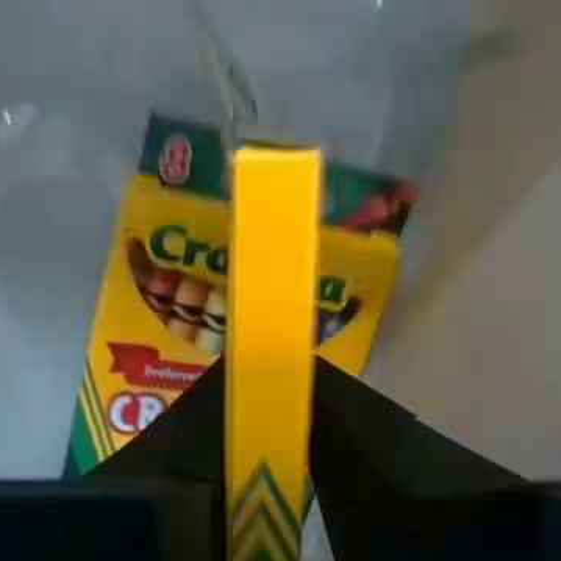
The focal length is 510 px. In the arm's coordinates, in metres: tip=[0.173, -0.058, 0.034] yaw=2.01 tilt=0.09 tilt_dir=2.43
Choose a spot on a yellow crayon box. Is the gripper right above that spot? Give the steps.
Yellow crayon box: pixel (277, 338)
Going straight down, the gripper lands at: (271, 374)
Gap right in the picture: about -0.006 m
Gap up in the picture: about 0.025 m
Picture right, in the arm's axes = (cos(yaw), sin(yaw)) = (cos(2.01), sin(2.01)) = (-0.425, 0.905)
Picture up, in the arm's axes = (-sin(yaw), cos(yaw)) = (-0.905, -0.425)
Move = gap right * picture right + gap up * picture up = -0.006 * (-0.425, 0.905) + 0.025 * (-0.905, -0.425) = (-0.020, -0.016) m
Goal = tip + move = (0.173, -0.058) + (-0.020, -0.016) = (0.153, -0.074) m
Distance to move = sqrt((-0.020)^2 + (-0.016)^2) = 0.026 m
Lined up (within 0.02 m)? 0.026 >= 0.02, so no
